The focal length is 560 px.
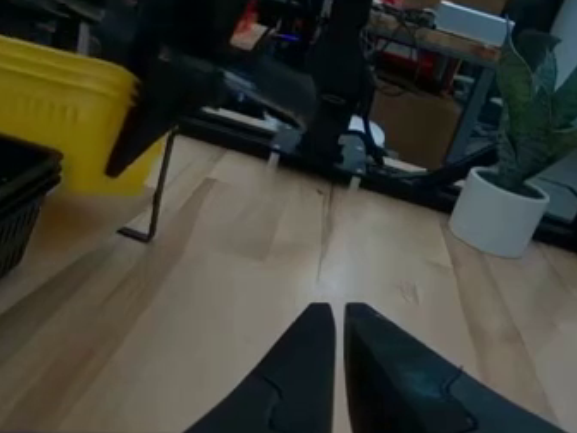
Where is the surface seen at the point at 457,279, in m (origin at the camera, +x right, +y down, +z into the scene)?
(0.175, 0.065, 0.570)

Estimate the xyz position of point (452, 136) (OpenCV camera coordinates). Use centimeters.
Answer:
(73.9, -35.8, 251.1)

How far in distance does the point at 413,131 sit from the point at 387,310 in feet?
7.191

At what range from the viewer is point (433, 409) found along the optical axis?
0.213 feet

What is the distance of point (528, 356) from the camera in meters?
0.466

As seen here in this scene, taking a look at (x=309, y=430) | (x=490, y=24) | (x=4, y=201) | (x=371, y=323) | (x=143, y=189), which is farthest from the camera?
(x=490, y=24)

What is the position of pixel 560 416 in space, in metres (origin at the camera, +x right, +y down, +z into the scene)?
(0.201, 0.148, 0.402)

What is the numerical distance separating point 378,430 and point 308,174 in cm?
67.2

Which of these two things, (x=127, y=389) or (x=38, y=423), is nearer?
(x=38, y=423)

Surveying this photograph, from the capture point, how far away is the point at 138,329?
1.201 ft

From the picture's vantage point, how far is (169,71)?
0.309m

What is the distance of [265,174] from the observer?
705 millimetres

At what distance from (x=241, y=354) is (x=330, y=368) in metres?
0.303

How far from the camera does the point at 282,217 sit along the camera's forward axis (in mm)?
594

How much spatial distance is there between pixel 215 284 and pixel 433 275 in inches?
9.41

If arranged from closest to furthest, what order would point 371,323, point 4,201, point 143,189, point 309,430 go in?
point 309,430 < point 371,323 < point 4,201 < point 143,189

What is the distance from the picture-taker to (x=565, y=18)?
13.752 ft

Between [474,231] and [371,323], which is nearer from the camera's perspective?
[371,323]

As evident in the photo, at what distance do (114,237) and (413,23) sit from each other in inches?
81.99

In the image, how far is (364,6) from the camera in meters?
0.624

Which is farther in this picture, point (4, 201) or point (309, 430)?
point (4, 201)

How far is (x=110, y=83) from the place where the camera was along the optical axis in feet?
0.981

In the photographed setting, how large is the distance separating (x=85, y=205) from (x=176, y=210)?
0.457ft
